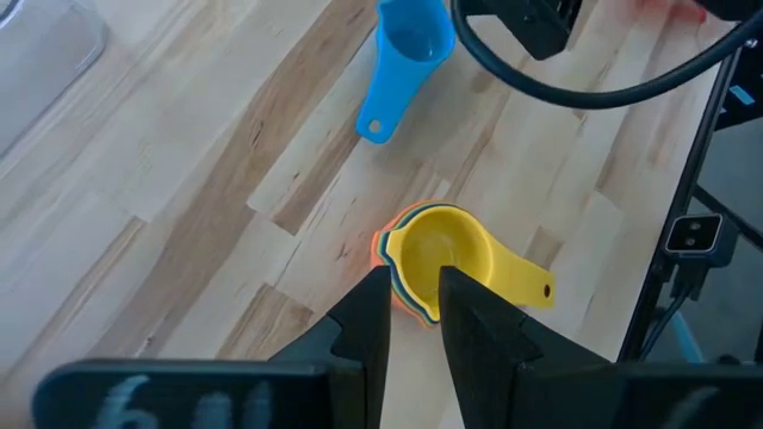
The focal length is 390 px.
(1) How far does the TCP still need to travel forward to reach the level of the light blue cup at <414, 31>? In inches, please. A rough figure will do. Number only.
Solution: 11
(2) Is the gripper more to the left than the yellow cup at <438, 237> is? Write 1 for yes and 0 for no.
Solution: 1
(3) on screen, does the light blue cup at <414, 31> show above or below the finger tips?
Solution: above
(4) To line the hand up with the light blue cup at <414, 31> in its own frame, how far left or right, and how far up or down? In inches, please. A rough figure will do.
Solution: 1 right and 4 up
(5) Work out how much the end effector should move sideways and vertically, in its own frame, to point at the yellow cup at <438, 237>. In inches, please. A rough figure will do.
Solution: 1 right and 2 down
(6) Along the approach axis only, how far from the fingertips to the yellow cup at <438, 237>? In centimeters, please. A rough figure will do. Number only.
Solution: 16
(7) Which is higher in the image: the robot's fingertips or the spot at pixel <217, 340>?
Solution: the robot's fingertips
